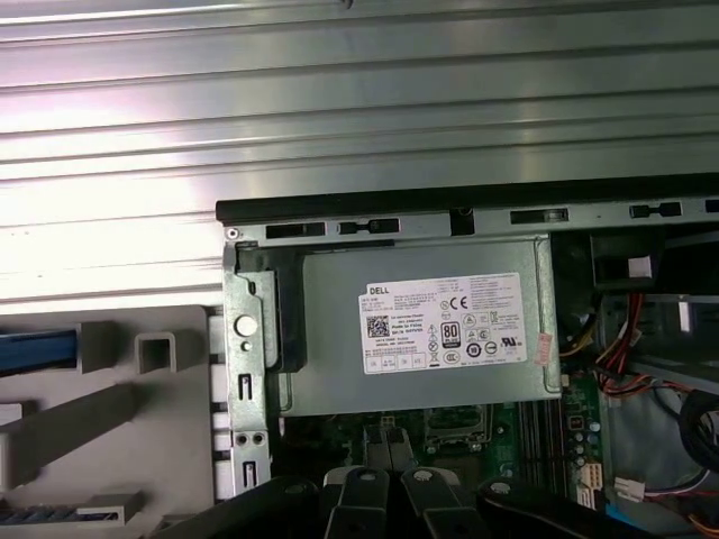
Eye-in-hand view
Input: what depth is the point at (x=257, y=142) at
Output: 37.5 cm or so.
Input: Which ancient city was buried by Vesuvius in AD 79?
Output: Pompeii was buried when Mount Vesuvius erupted in AD 79.
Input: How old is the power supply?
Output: I can't tell its age from the photo.
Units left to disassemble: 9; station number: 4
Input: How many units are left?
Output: 9 units
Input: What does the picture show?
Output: It shows an open computer case with a labelled Dell power supply, a green circuit board and wires, beside a grey fixture on a ridged metal surface, with a dark gripper at the bottom edge.
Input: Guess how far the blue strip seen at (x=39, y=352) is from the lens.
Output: The depth is 29.0 cm.
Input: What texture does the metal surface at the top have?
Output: It has long, parallel ridges running across it.
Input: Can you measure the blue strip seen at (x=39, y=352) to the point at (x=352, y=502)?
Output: Roughly 28.5 cm.
